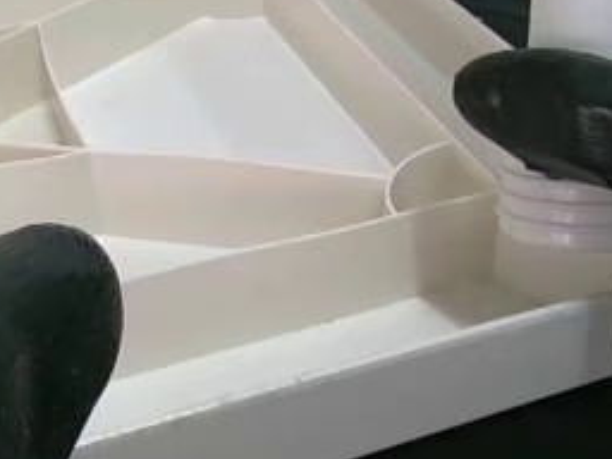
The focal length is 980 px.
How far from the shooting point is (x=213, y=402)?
0.21 metres

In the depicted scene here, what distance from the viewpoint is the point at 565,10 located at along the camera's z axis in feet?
0.76

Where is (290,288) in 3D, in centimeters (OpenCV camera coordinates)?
(-0.4, 1.5, 25.4)

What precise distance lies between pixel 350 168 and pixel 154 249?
0.235 feet

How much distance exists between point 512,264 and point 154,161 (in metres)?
0.11

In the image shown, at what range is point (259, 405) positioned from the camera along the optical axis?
21.2cm

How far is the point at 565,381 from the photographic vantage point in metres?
0.24

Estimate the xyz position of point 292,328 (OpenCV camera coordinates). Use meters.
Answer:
(-0.003, 0.027, 0.262)

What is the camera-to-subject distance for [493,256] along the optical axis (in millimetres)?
271

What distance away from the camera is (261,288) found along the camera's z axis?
250 mm

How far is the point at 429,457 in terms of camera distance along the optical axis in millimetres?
235

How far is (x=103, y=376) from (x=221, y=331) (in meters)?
0.15

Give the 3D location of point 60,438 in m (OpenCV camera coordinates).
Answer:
(-0.022, 0.019, 0.089)

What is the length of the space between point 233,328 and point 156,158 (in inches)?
2.38

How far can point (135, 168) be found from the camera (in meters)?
0.28

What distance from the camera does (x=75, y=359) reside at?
0.09 meters
